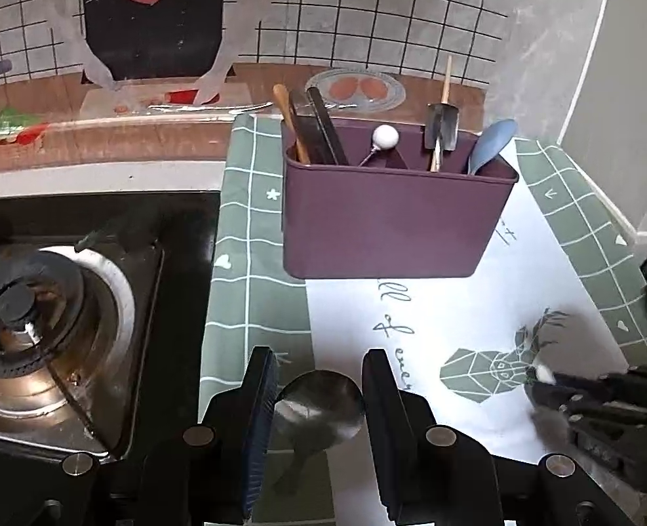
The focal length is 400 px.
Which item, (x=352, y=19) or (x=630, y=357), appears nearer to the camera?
(x=630, y=357)

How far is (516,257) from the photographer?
0.393 metres

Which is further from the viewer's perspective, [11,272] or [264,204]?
[264,204]

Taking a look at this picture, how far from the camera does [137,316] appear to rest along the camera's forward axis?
0.276 metres

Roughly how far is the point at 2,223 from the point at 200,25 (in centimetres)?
30.2

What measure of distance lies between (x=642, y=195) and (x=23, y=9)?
743mm

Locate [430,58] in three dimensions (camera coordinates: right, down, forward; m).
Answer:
(0.124, -0.235, 0.410)

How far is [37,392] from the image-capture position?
0.215 m

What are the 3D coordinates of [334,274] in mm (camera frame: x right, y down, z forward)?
(9, 10, 338)

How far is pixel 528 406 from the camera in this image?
26.6 centimetres

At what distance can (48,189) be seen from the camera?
1.273ft

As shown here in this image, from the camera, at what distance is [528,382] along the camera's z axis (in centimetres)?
28.2

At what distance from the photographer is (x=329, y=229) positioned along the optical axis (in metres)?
0.303

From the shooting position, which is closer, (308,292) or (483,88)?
(308,292)

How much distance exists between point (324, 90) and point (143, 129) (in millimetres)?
214

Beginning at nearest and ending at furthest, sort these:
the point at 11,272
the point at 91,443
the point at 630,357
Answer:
the point at 91,443, the point at 11,272, the point at 630,357

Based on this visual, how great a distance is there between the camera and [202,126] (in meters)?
0.428

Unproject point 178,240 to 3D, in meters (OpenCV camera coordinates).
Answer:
(-0.131, -0.020, 0.348)

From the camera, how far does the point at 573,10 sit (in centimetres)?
36.2

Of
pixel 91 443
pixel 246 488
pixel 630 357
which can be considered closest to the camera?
pixel 246 488

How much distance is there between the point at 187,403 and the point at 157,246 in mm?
147

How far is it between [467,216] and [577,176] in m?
0.258

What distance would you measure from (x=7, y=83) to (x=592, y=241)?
73.3 centimetres
